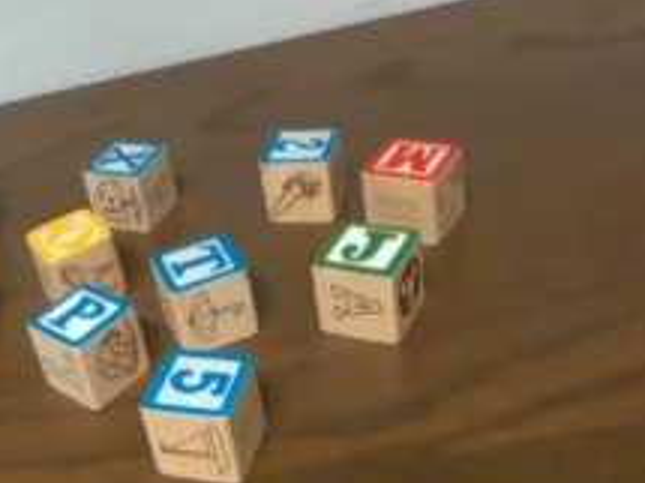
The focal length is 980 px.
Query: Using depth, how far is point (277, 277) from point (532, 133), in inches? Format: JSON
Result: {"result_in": 5.7}
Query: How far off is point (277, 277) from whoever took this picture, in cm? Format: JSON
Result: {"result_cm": 40.5}
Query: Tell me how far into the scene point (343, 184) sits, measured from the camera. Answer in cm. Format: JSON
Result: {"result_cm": 44.0}
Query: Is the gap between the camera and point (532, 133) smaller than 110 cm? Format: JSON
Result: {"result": true}
